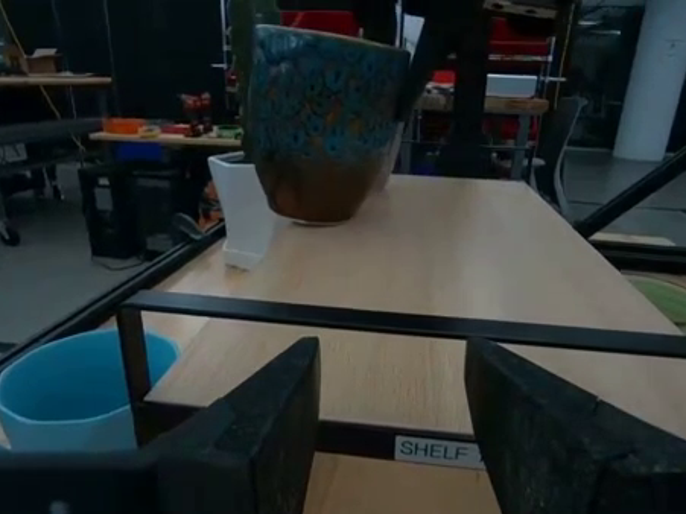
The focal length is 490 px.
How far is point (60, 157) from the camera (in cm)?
371.4
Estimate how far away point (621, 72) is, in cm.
476.7
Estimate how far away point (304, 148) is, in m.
0.298
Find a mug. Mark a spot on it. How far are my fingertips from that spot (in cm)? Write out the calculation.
Where the fingertips would meet: pixel (402, 364), depth ~ 11.0 cm
Mug: pixel (323, 123), depth ~ 29.2 cm
Forward = object depth - fingertip depth = 29.2 - 11.0 = 18.2 cm
Right of the fingertips ~ -3.0 cm
Down from the fingertips ~ -11.1 cm
Straight-line distance = sqrt(forward**2 + right**2 + down**2) = sqrt(18.2**2 + (-3.0)**2 + (-11.1)**2) = 21.5 cm
